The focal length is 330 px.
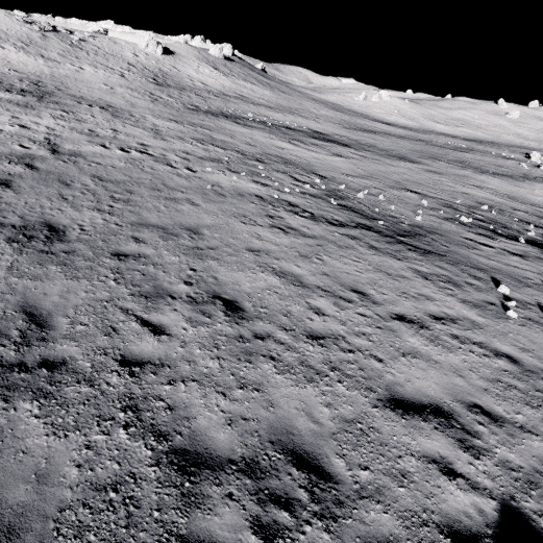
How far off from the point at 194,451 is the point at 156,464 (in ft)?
1.84

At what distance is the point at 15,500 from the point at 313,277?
323 inches

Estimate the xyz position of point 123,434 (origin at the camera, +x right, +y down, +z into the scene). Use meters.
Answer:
(-2.26, 2.46, 5.00)

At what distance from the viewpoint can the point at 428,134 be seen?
2611 inches

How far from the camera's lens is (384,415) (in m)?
6.55

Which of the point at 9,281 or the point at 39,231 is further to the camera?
the point at 39,231

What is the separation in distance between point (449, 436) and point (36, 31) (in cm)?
6142

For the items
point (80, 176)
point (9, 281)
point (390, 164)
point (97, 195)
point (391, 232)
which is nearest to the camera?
point (9, 281)

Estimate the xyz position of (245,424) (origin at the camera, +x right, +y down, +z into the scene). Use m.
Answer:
(-0.45, 2.57, 5.66)

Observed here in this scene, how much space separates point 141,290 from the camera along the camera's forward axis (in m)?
8.03

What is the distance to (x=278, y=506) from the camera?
15.5 ft

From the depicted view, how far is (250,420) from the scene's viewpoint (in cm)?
575

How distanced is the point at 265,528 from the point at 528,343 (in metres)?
9.04

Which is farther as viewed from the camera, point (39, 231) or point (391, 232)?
point (391, 232)

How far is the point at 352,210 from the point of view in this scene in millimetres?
16879

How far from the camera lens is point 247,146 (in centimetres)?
2446

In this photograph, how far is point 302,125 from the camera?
1620 inches

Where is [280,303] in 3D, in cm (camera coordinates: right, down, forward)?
(22, 84, 888)

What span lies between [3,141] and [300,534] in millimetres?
19512

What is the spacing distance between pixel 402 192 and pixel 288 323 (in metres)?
17.4

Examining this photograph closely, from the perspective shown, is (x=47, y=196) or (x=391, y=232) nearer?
(x=47, y=196)

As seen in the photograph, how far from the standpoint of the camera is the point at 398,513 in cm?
508

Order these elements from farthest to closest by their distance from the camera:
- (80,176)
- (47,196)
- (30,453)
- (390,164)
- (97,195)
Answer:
(390,164)
(80,176)
(97,195)
(47,196)
(30,453)
